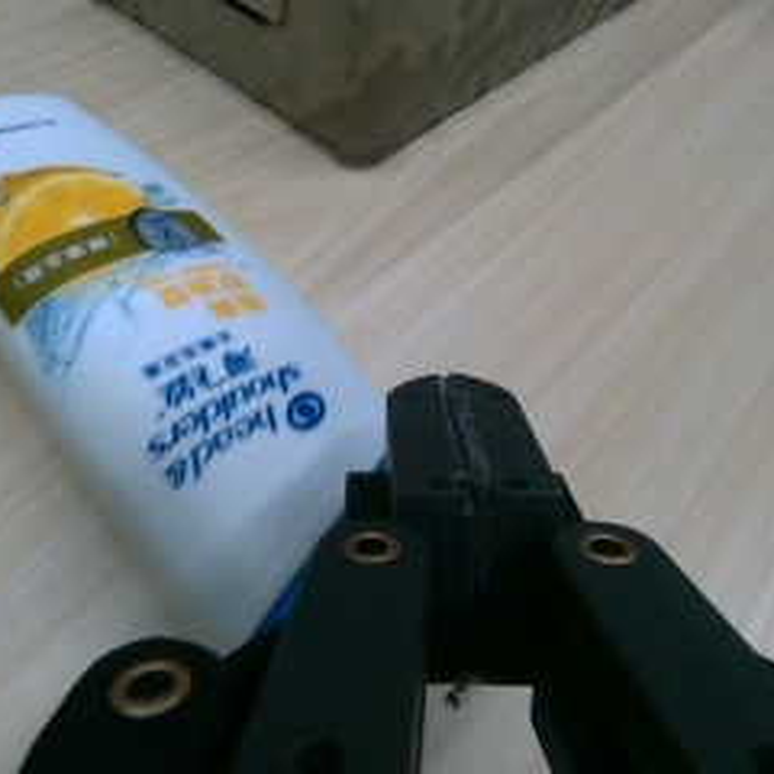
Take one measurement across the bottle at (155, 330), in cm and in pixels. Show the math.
True span ~ 5.5 cm
Endpoints: (41, 409), (262, 258)
Apparent span = sqrt((262 - 41)**2 + (409 - 258)**2) = 268 px
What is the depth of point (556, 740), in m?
0.07
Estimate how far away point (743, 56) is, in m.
0.29
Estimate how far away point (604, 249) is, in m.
0.21
